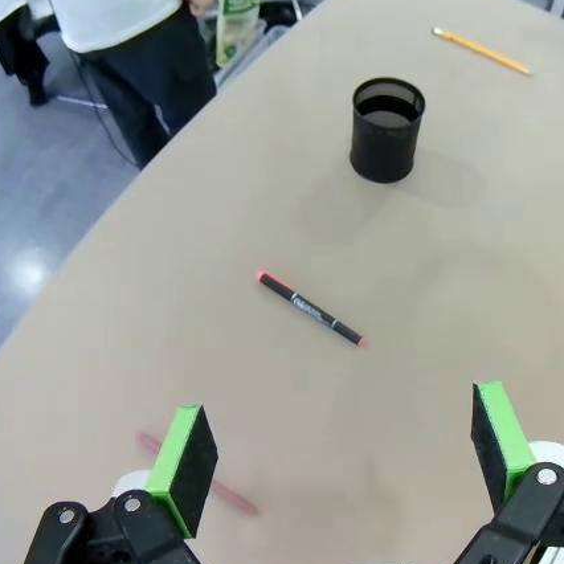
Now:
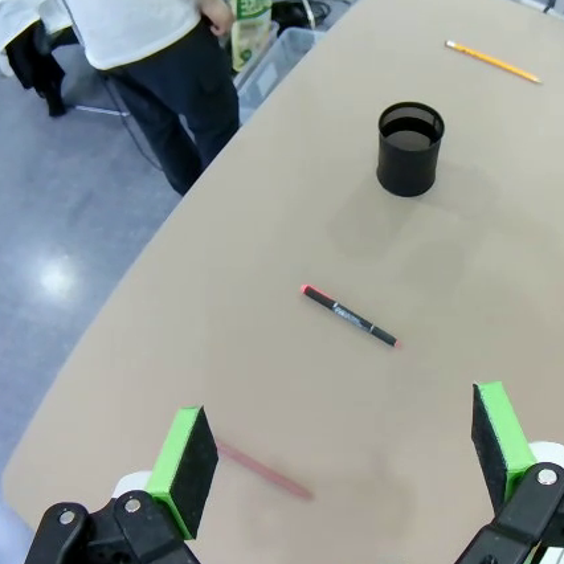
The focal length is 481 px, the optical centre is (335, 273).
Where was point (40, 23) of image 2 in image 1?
[26, 7]
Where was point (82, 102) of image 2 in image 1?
[63, 92]
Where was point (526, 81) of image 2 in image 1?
[516, 73]
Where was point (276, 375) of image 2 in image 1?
[224, 371]
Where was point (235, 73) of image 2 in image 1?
[217, 69]
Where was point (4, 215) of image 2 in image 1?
out of view
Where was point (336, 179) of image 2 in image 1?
[306, 161]
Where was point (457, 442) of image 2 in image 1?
[427, 457]
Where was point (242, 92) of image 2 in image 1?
[225, 88]
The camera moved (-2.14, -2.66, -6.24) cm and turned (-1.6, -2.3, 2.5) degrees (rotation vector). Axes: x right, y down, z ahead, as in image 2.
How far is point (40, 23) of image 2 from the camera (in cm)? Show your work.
Match in image 1: (26, 7)
Lens distortion: too large to triangulate
Depth by eye ~ 156.6 cm
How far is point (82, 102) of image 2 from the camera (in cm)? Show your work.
Match in image 1: (63, 92)
Lens distortion: too large to triangulate
Depth by eye ~ 209.7 cm
